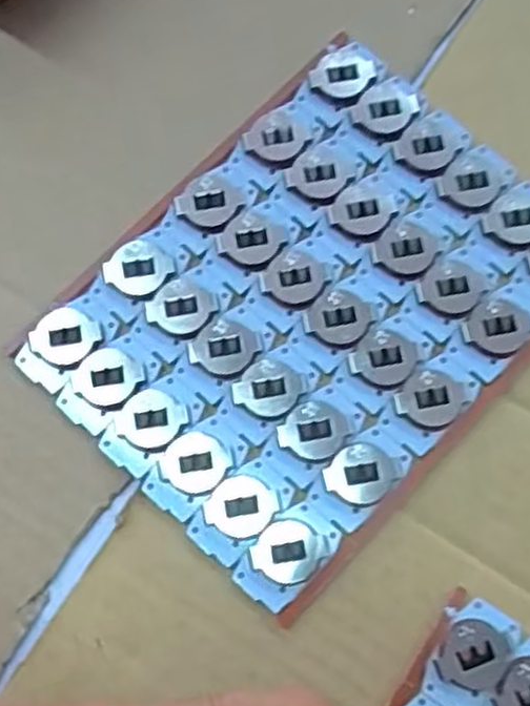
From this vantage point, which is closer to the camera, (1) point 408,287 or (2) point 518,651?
(2) point 518,651

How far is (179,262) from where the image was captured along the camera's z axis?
0.812 feet

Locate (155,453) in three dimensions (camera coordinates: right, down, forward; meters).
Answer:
(-0.031, 0.029, 0.230)

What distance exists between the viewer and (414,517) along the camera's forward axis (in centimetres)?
22.6

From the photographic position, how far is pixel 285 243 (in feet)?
0.816

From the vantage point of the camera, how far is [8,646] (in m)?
0.221

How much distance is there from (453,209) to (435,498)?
0.295 ft

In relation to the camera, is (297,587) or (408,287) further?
(408,287)

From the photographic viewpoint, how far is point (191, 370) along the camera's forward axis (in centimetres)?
23.8

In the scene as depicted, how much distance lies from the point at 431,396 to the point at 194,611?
9.1 centimetres

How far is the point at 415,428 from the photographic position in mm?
232

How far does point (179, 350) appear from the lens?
0.240 m

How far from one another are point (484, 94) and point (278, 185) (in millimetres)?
76

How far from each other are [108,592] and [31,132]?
0.148 meters

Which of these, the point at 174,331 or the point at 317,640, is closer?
the point at 317,640

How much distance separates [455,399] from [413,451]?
1.9 centimetres

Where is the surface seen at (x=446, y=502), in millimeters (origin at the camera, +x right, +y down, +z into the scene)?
(52, 43, 228)

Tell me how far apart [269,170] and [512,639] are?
0.156m

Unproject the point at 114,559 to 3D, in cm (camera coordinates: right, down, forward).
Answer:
(-4.3, 5.9, 22.6)

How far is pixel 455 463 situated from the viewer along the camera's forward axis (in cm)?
23.1

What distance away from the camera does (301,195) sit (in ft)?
0.830
